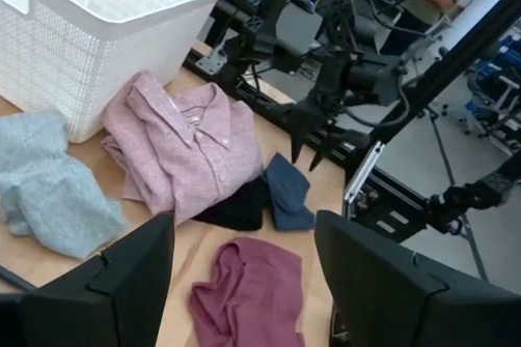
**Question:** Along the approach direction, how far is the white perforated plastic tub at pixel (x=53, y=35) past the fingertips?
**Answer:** The white perforated plastic tub: 32.1 cm.

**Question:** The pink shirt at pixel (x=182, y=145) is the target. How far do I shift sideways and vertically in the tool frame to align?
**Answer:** Shift 5.4 cm left and 8.6 cm down.

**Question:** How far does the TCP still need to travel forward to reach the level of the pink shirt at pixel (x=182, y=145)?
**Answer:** It's 36.9 cm.

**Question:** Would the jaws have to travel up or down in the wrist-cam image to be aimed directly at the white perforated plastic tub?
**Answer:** Shift up.

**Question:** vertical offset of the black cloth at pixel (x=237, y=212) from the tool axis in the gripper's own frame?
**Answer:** Go 20.0 cm down.

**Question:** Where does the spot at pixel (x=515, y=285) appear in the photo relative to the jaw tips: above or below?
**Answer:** In the photo, the spot at pixel (x=515, y=285) is below the jaw tips.

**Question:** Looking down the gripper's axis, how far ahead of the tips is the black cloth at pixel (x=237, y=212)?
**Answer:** That'd be 37.9 cm.

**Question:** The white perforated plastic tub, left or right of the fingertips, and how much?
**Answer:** Around 19.6 cm left.

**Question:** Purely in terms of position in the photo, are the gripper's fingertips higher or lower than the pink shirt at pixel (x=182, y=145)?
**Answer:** The gripper's fingertips are lower in the photo.

